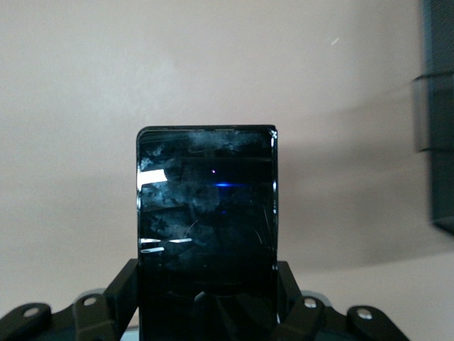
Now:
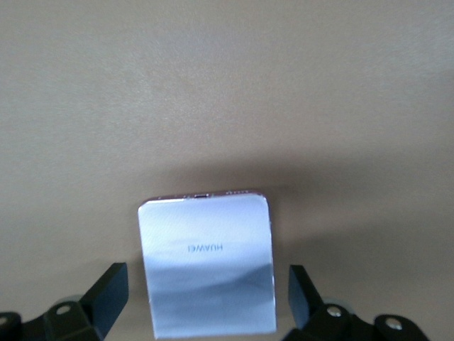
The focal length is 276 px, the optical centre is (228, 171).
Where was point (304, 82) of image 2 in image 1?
[234, 115]
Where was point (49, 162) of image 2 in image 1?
[105, 155]
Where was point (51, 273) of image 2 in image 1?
[106, 213]
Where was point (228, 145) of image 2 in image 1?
hidden
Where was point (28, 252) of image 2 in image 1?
[95, 202]
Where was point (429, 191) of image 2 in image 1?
[301, 171]
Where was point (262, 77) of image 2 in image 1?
[213, 113]
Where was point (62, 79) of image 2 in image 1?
[111, 114]
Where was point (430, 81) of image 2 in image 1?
[299, 114]
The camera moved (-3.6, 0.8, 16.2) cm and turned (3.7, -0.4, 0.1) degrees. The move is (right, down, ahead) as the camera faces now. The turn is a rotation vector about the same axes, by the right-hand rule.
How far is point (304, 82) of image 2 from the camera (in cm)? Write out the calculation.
In image 1: (234, 115)
Lens distortion: small
With the camera's turn undone = (234, 115) rotated by (-3.7, 0.4, -0.1) degrees = (236, 133)
Shift in x = 236 - 304 = -68 px
Pixels from centre = 236 - 228 = 8 px
Depth = (focal length · move right - pixels from centre · move ahead) / shift = (276 · (-3.6) - 8 · 16.2) / (-68) = (-993.6 - 129.6) / (-68) = -1123.2 / (-68) = 16.5 cm
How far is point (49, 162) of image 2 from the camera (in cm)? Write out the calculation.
In image 1: (105, 155)
Lens distortion: small
With the camera's turn undone = (105, 155) rotated by (-3.7, 0.4, -0.1) degrees = (107, 173)
Shift in x = 107 - 49 = 58 px
Pixels from centre = 107 - 228 = -121 px
Depth = (focal length · move right - pixels from centre · move ahead) / shift = (276 · (-3.6) - (-121) · 16.2) / 58 = (-993.6 - (-1960.2)) / 58 = 966.6 / 58 = 16.7 cm
